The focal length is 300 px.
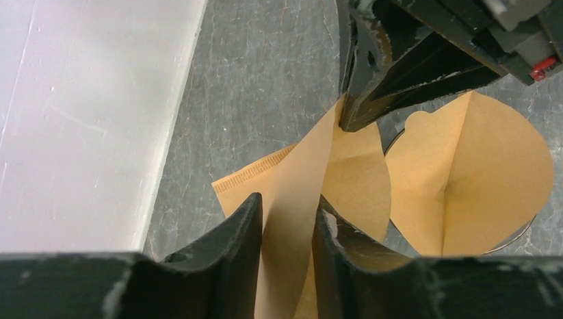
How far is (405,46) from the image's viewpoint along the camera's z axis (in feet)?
0.285

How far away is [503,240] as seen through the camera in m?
0.178

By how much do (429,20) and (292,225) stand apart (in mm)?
91

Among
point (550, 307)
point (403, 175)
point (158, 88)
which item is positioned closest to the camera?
point (550, 307)

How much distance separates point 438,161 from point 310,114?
0.240m

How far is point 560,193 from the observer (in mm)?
302

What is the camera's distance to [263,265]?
13.1cm

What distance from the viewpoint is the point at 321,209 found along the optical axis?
4.51 inches

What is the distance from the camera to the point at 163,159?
23.01 inches

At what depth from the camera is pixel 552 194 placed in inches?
12.03

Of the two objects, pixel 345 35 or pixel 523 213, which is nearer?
pixel 345 35

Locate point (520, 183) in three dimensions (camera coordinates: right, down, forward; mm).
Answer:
(157, 15, 188)

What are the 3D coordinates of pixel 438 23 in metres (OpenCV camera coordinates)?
(0.040, -0.034, 0.073)

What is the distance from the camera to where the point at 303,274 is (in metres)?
0.115

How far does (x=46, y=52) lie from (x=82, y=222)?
0.273 m

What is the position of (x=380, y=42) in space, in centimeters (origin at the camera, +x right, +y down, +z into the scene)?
(2.8, -3.3, 8.3)

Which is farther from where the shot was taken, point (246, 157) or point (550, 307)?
point (246, 157)

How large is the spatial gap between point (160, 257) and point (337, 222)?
0.550 m

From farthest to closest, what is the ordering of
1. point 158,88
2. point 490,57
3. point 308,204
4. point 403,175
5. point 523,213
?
point 158,88 > point 403,175 > point 523,213 > point 308,204 > point 490,57

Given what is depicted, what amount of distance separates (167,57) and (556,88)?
1.918 ft

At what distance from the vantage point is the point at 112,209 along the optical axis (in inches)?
21.58

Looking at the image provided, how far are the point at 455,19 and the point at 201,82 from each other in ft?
1.755
